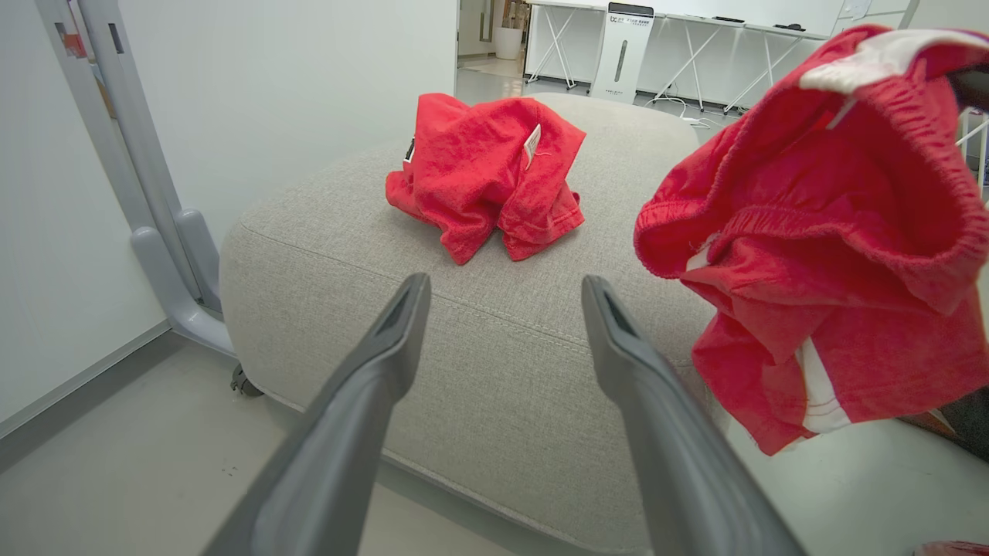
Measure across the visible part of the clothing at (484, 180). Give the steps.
Physical size ~ 16.7 cm
Edge pixels: (387, 175), (566, 185)
Apparent size = sqrt((566 - 387)**2 + (185 - 175)**2) = 179 px
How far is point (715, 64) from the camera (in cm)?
307.2
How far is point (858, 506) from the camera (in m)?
0.487
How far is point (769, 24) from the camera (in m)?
2.800
